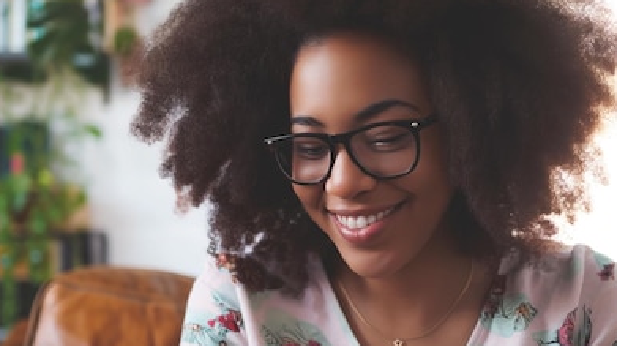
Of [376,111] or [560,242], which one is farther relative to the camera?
[560,242]

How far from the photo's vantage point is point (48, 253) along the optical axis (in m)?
3.02

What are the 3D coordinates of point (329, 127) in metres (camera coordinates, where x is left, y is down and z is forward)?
(-0.02, -0.05, 0.93)

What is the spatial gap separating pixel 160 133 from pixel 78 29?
217 centimetres

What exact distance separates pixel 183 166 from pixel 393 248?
0.31m

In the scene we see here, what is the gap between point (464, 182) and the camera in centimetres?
96

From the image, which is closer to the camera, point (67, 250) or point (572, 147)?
point (572, 147)

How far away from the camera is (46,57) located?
10.1ft

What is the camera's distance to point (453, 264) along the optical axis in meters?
1.09

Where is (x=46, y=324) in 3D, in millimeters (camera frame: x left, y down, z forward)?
(454, 262, 1476)

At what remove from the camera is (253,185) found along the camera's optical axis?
1084 millimetres

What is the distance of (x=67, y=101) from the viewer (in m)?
3.36

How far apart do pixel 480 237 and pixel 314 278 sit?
8.5 inches

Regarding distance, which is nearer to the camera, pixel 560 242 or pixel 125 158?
pixel 560 242

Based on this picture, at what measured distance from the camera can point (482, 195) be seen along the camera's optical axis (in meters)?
0.97

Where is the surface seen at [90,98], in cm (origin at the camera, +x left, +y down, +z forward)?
(86, -29, 339)

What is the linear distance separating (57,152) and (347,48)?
8.16ft

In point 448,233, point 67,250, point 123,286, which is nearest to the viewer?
point 448,233

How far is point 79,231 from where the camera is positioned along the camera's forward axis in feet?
10.5

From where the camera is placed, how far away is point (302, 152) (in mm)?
964

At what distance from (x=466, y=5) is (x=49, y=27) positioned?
2.45 m

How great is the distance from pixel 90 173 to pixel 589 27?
8.72 ft

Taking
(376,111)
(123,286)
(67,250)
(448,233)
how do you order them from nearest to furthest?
(376,111) < (448,233) < (123,286) < (67,250)
